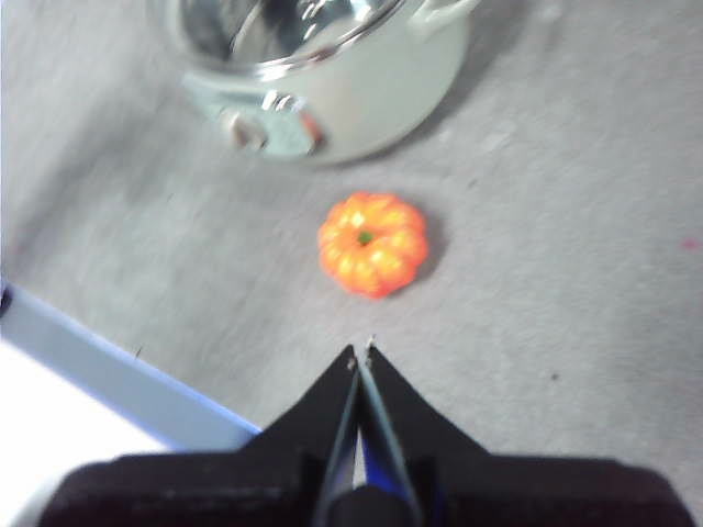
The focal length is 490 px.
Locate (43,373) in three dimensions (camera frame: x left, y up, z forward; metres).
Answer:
(0.297, -0.105, 0.466)

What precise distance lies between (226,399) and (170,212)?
0.657ft

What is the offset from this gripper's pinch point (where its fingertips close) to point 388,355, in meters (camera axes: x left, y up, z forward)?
(-0.022, -0.046, 0.248)

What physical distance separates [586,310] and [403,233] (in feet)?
0.456

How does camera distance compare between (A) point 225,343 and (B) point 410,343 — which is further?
(A) point 225,343

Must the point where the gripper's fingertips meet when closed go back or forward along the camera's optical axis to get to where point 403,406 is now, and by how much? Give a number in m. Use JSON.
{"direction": "back", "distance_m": 0.039}

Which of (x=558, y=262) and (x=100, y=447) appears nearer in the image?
(x=558, y=262)

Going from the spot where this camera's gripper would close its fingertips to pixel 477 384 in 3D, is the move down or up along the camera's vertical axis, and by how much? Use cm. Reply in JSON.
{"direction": "down", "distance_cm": 6.2}

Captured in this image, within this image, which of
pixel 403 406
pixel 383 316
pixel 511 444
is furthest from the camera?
pixel 383 316

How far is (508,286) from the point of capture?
0.373 metres

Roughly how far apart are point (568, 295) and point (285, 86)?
0.809ft

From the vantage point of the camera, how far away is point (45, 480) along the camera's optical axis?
1.392ft

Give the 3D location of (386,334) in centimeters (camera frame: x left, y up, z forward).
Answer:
(-2.0, -5.7, 38.8)

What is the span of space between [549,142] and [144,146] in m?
0.411

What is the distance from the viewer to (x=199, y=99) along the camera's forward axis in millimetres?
373

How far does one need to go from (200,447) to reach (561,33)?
467 mm

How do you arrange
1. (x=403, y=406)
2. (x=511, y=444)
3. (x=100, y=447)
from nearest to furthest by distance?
(x=403, y=406), (x=511, y=444), (x=100, y=447)

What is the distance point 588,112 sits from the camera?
40.4 cm

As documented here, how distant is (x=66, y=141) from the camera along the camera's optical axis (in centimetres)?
57.8

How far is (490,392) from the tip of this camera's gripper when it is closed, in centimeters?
24.4

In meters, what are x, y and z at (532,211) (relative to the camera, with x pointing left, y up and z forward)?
(-0.134, 0.040, 0.388)

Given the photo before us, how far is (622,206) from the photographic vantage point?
369 millimetres

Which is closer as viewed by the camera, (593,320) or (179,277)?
(593,320)

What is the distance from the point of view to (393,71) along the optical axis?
1.168 feet

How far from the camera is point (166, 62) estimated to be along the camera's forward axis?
0.579 metres

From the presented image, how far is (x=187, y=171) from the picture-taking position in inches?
19.99

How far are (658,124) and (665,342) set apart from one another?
170 mm
